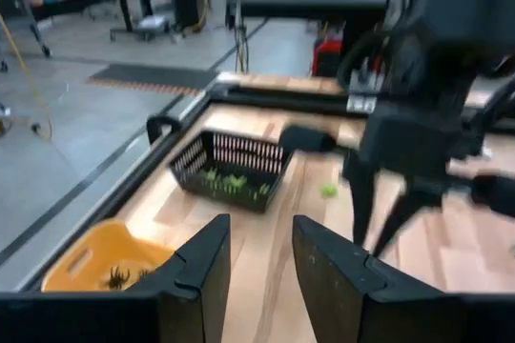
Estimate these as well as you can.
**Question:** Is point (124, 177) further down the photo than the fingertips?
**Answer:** No.

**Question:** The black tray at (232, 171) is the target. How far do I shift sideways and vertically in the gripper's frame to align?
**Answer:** 0.6in to the left, 4.2in down.

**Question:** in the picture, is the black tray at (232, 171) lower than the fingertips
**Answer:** No.

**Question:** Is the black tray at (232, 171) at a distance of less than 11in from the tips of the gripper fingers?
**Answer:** No.

